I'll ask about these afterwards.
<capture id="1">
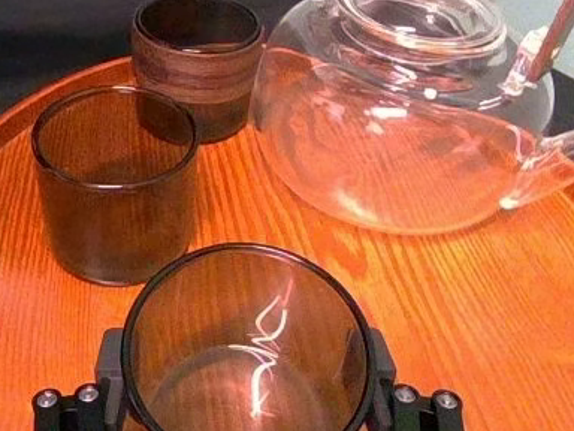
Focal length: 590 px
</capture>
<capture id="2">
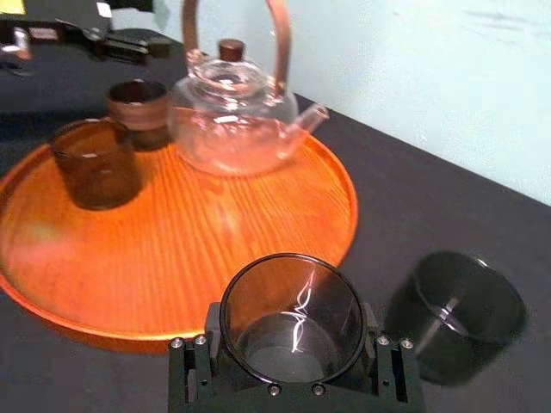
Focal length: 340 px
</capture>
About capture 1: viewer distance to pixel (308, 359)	20.0 centimetres
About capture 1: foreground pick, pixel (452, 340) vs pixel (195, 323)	pixel (195, 323)
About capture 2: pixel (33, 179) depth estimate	33.5 centimetres
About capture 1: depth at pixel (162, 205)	22.3 centimetres
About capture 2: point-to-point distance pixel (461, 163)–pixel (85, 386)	44.9 centimetres
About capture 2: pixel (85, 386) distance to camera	19.9 centimetres
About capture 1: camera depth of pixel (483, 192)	27.1 centimetres
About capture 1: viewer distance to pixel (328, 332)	19.0 centimetres
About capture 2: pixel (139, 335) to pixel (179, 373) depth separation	6.2 centimetres
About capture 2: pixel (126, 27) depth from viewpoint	86.7 centimetres
